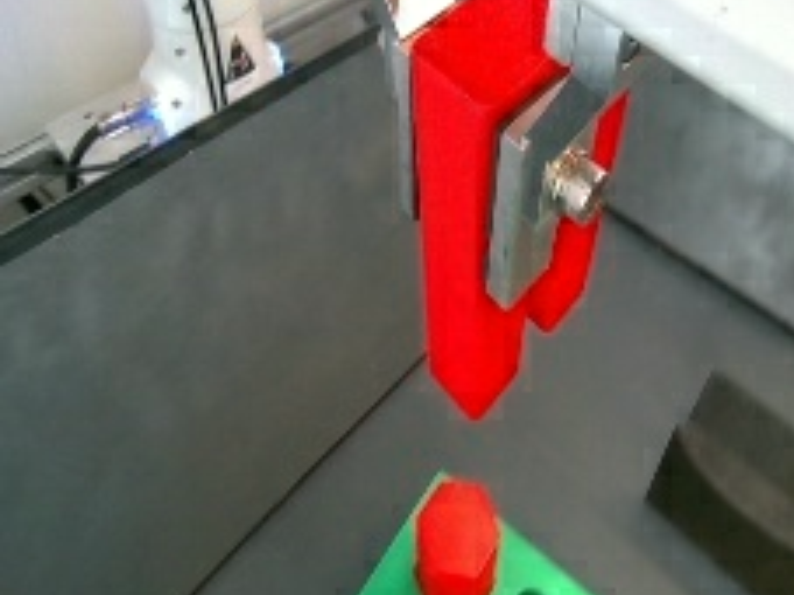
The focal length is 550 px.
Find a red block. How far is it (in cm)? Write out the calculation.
Pixel: (459, 530)
Edge pixels: (417, 553), (494, 553)
Size in the image = 494 - 417 = 77 px
Real size ~ 4.4 cm
Distance from the camera = focal length * real size / size in the image = 550 * 4.4 / 77 = 31.4 cm
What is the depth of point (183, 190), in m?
0.407
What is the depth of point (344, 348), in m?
0.471
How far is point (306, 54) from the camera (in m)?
0.845
